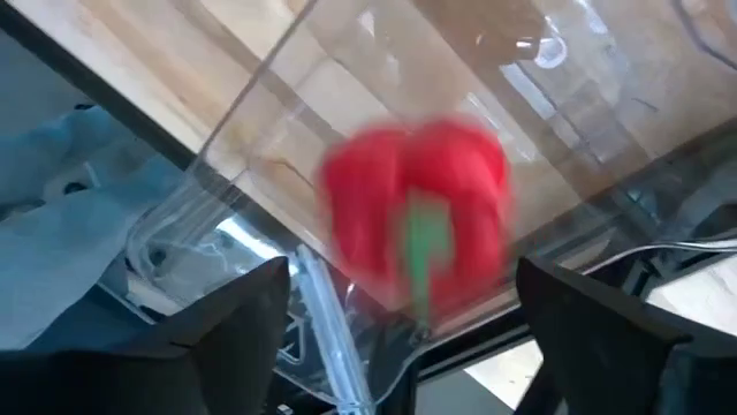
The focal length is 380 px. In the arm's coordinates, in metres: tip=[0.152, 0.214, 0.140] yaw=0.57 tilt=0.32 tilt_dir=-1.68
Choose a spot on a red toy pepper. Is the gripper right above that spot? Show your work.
Red toy pepper: pixel (428, 171)
Spot straight below the gripper: (444, 102)
Offset right in the image: about 0.000 m
Offset up in the image: about 0.013 m (measured parallel to the ground, though from here the point appears below the landing spot)
Image right, in the arm's axes = (cos(yaw), sin(yaw)) = (cos(0.57), sin(0.57)) = (0.842, 0.540)
Image up, in the arm's axes = (-sin(yaw), cos(yaw)) = (-0.540, 0.842)
Move = offset right * image right + offset up * image up = 0.000 * (0.842, 0.540) + 0.013 * (-0.540, 0.842) = (-0.007, 0.011) m
New position = tip + move = (0.152, 0.214) + (-0.007, 0.011) = (0.145, 0.225) m
Length of the move = sqrt((-0.007)^2 + 0.011^2) = 0.013 m
Lined up (within 0.02 m)? 0.013 < 0.02, so yes
